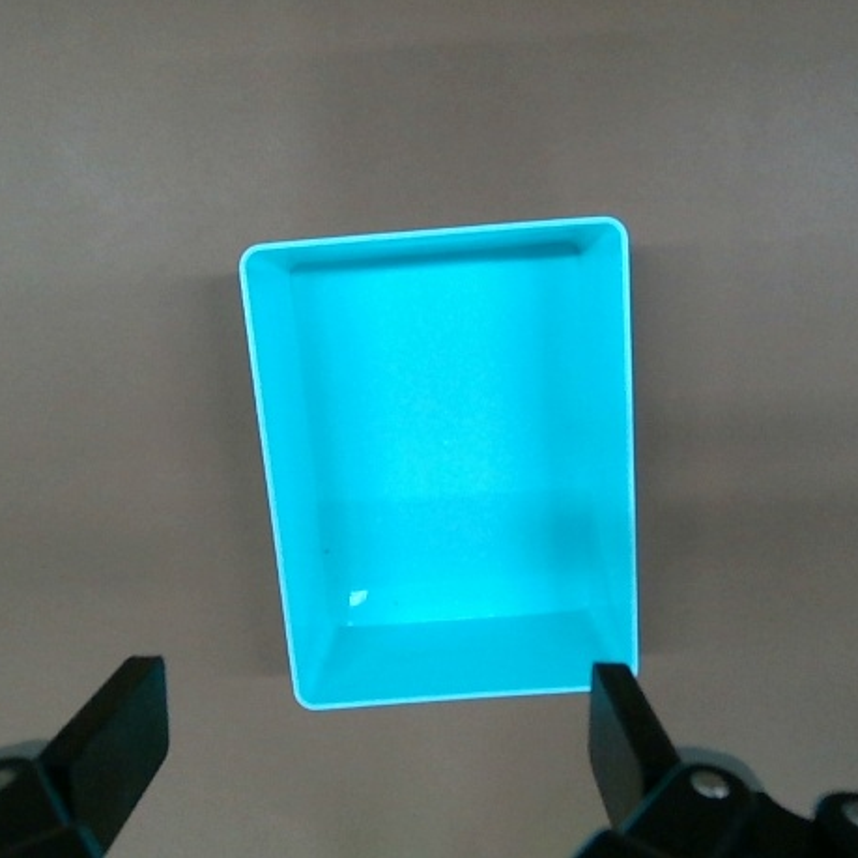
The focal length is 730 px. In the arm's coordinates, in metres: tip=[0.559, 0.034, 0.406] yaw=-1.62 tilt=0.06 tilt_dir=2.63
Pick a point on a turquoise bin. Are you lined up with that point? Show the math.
Turquoise bin: pixel (442, 372)
Spot straight below the gripper: (426, 405)
Gap right in the image ≈ 0.012 m
Gap up in the image ≈ 0.025 m
Image right, in the arm's axes = (cos(yaw), sin(yaw)) = (cos(-1.62), sin(-1.62)) = (-0.049, -0.999)
Image up, in the arm's axes = (-sin(yaw), cos(yaw)) = (0.999, -0.049)
Move = gap right × image right + gap up × image up = 0.012 × (-0.049, -0.999) + 0.025 × (0.999, -0.049) = (0.024, -0.013) m
Target = tip + move = (0.559, 0.034) + (0.024, -0.013) = (0.583, 0.021) m
Distance to move = √(0.024² + (-0.013)²) = 0.027 m
Lined up (within 0.02 m)? 0.027 ≥ 0.02, so no
